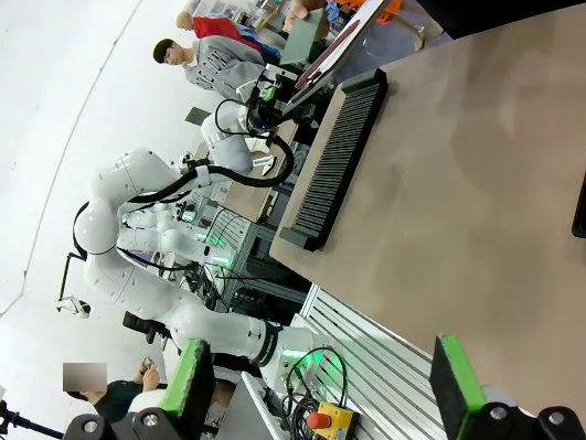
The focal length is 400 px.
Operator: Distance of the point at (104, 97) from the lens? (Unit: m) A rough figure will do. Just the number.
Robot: 4.6
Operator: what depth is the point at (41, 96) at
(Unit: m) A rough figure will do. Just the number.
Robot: 4.3
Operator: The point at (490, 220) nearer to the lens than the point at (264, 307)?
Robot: Yep
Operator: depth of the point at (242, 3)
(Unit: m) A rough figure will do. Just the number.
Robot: 5.0
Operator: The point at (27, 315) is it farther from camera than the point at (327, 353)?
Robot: Yep
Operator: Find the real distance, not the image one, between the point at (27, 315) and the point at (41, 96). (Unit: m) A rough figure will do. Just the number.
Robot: 2.8
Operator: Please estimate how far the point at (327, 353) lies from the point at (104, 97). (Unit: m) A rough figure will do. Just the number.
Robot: 4.8
